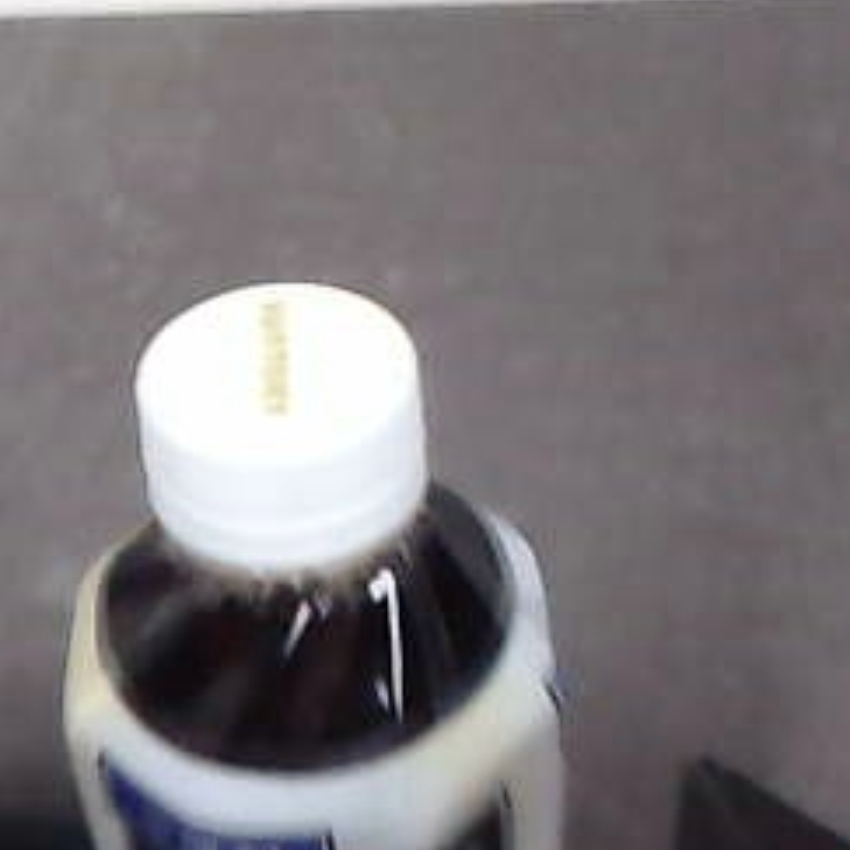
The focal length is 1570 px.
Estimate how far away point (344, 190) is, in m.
0.56
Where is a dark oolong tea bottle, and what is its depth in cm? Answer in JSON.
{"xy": [323, 830], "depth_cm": 17.2}
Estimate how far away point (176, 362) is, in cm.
16.9
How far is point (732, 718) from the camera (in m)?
0.37
